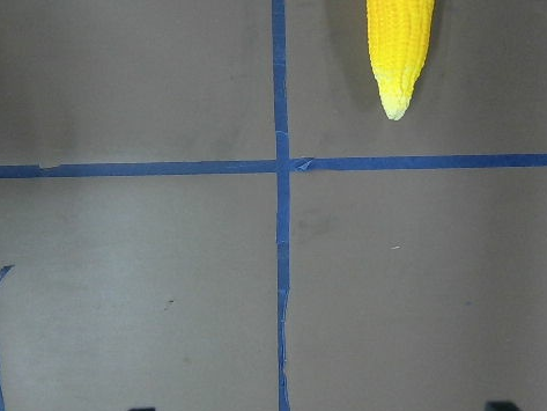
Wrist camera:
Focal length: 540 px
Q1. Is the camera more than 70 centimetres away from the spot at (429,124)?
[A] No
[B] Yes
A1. A

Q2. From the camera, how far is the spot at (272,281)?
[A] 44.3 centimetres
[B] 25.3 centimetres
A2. A

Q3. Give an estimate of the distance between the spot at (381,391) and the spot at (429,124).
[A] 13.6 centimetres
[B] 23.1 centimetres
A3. B

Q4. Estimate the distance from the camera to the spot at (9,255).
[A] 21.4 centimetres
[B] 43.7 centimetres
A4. B

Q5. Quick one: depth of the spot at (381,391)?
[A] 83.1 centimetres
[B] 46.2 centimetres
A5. B

